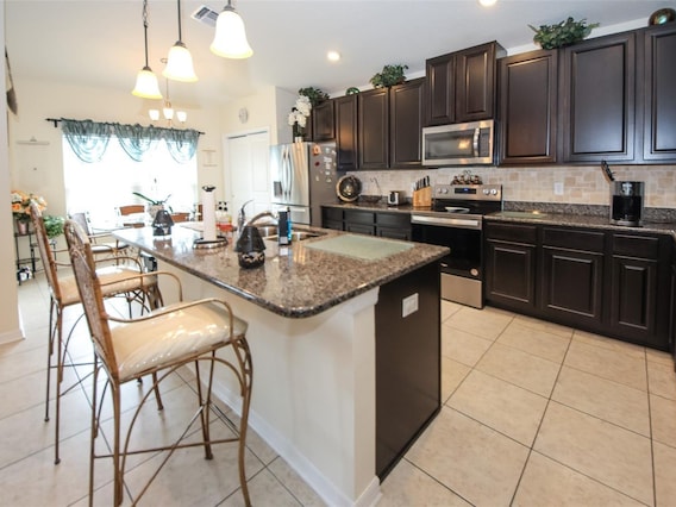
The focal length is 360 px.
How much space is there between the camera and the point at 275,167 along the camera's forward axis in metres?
5.19

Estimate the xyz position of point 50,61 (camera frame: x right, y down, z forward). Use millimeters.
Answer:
(-3291, -2203, 4213)

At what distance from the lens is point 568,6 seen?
2.79 meters

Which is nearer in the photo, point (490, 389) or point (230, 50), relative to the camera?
point (230, 50)

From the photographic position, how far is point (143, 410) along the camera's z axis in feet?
6.73

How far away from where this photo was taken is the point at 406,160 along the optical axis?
4.20 m

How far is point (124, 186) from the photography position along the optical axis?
18.9ft

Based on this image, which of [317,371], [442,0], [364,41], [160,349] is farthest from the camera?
[364,41]

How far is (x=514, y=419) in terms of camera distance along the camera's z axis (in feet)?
6.28

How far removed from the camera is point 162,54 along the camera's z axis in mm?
3928

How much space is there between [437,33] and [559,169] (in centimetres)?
170

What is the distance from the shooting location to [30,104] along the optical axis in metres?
4.88

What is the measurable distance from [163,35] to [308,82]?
6.28 ft

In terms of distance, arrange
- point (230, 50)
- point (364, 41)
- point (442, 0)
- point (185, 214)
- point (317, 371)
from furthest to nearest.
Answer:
point (185, 214)
point (364, 41)
point (442, 0)
point (230, 50)
point (317, 371)

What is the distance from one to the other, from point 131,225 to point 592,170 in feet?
17.0

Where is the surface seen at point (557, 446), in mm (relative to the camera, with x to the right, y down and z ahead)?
(1043, 917, 1712)

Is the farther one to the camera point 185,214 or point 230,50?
point 185,214

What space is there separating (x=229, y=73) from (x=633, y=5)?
13.6 ft

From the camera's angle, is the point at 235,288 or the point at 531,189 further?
the point at 531,189

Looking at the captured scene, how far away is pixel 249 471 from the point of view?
1.59m

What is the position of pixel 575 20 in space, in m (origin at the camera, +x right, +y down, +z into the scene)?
(1.97, -1.93, 2.99)

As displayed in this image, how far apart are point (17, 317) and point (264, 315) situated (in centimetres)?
263

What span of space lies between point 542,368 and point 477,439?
36.8 inches
